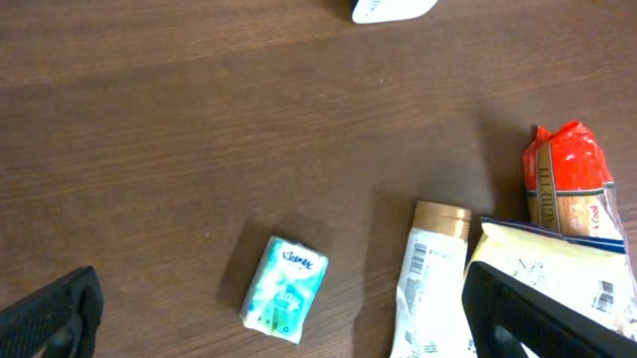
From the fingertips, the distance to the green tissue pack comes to 222 millimeters.
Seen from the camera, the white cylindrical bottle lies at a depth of 322 millimeters.
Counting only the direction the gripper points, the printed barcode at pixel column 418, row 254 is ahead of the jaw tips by 191 millimeters.
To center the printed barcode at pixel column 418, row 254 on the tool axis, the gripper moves 122 millimeters right and 157 millimeters down.
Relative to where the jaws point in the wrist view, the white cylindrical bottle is 205 millimeters down.
